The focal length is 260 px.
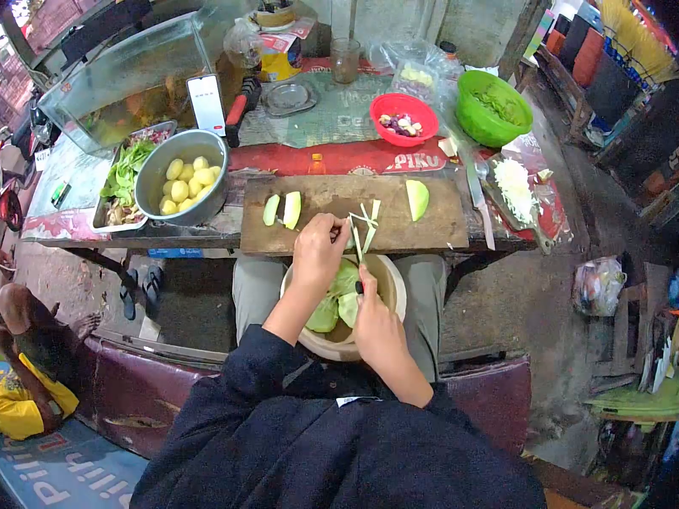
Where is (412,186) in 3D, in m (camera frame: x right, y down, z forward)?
(0.137, -0.126, 0.467)

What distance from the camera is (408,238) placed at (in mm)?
451

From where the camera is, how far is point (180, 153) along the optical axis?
0.44 metres

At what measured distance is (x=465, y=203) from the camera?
1.691ft

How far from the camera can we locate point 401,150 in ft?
1.83

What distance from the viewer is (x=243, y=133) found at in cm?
53.3

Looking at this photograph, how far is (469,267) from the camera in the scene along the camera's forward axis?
1.00 meters

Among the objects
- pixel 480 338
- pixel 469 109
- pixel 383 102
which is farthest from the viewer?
pixel 480 338

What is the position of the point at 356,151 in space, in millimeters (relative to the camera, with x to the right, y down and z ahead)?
(38, -224, 541)

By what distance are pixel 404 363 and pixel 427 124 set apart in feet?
1.69

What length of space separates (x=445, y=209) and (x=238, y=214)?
0.41 m

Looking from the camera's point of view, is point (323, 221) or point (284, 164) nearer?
point (323, 221)

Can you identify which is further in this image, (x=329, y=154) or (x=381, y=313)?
(x=329, y=154)

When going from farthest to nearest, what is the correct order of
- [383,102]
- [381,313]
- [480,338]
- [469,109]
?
1. [480,338]
2. [383,102]
3. [469,109]
4. [381,313]

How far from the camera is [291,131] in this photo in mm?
539

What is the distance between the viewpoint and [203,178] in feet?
1.42

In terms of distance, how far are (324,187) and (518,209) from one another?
0.44 meters

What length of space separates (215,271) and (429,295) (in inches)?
38.67

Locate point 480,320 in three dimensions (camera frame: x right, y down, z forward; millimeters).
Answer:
(675, 315, 1088)

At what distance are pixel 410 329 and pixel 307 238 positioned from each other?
254 millimetres

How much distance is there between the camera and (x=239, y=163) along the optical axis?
0.52 metres

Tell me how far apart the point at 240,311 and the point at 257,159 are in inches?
12.67
